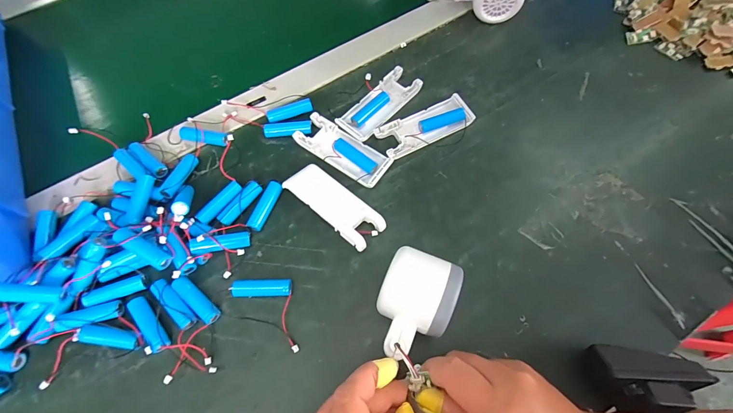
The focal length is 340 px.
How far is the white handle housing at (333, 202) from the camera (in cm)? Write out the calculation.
Endpoints: (299, 171), (376, 235)
Physical span ≈ 9.8 cm
Span in pixels = √((376 - 299)² + (235 - 171)²) = 100 px
Distance from the camera = focal length · physical span / span in pixels = 340 · 9.8 / 100 = 33.3 cm
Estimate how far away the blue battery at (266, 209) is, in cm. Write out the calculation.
Endpoints: (277, 182), (252, 229)
Physical span ≈ 5.3 cm
Span in pixels = √((277 - 252)² + (229 - 182)²) = 53 px
Distance from the camera = focal length · physical span / span in pixels = 340 · 5.3 / 53 = 34.0 cm
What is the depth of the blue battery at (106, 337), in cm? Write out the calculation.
Endpoints: (76, 332), (137, 341)
Physical span ≈ 5.2 cm
Span in pixels = √((137 - 76)² + (341 - 332)²) = 62 px
Distance from the camera = focal length · physical span / span in pixels = 340 · 5.2 / 62 = 28.5 cm
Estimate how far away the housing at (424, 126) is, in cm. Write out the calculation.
Endpoints: (386, 152), (473, 112)
Physical span ≈ 10.4 cm
Span in pixels = √((473 - 386)² + (152 - 112)²) = 96 px
Distance from the camera = focal length · physical span / span in pixels = 340 · 10.4 / 96 = 36.8 cm
